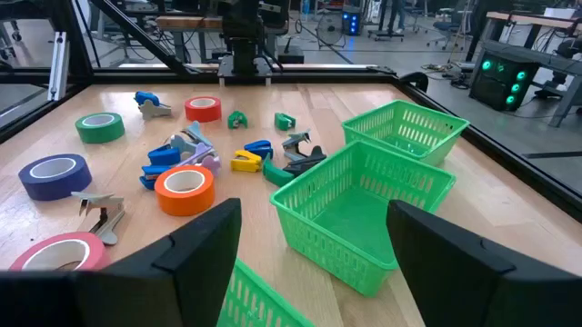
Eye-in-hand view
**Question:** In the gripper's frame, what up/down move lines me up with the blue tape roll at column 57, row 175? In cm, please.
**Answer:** down 6.8

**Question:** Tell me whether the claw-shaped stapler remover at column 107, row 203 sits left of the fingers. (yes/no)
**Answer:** Yes.

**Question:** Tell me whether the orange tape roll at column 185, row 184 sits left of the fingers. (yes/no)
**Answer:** Yes.

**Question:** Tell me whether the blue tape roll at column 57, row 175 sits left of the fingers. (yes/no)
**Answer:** Yes.

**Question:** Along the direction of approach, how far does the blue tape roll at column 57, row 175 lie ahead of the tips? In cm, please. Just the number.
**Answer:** 19.6

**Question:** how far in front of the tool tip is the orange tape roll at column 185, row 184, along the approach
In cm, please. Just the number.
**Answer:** 20.9

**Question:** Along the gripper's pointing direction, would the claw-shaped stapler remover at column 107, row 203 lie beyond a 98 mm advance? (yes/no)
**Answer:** Yes.

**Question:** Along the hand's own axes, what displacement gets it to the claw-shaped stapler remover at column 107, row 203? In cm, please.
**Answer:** left 18.4, down 7.8, forward 15.1

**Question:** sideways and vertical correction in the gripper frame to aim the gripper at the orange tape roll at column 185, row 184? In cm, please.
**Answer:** left 13.0, down 8.5

